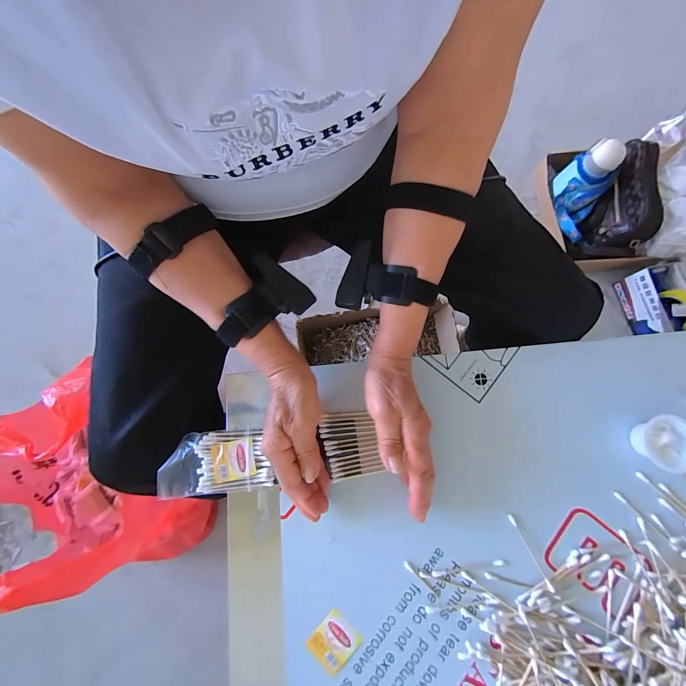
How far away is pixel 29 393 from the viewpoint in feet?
3.681

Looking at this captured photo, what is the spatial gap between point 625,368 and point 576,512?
0.583ft

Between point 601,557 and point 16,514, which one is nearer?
point 601,557

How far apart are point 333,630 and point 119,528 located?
593 millimetres

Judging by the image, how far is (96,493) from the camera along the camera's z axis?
2.105ft

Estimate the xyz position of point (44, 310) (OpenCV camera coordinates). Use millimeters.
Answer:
(-887, -95, 927)

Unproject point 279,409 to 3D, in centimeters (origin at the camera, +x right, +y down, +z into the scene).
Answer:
(-5.7, 5.9, 27.7)

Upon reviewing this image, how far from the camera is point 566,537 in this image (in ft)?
1.053

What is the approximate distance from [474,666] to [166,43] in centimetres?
51.7

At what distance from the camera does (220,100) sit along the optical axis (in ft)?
0.526

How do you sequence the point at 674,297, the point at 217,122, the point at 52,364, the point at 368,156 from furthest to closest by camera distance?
the point at 52,364, the point at 674,297, the point at 368,156, the point at 217,122

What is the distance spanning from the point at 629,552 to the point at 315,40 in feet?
1.624

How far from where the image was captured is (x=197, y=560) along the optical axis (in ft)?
2.567

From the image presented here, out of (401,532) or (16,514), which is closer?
(401,532)

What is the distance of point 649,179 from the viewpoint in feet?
2.368

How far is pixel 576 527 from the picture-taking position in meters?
0.323

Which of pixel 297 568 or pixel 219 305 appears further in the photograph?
pixel 297 568

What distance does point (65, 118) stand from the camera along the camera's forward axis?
15.3 centimetres

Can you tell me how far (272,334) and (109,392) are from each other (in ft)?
0.627

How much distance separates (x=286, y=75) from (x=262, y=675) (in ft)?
1.569

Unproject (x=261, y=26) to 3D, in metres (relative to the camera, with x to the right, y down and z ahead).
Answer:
(-0.038, -0.145, 0.143)

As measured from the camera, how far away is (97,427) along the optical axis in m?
0.319

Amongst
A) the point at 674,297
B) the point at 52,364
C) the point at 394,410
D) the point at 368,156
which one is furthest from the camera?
the point at 52,364
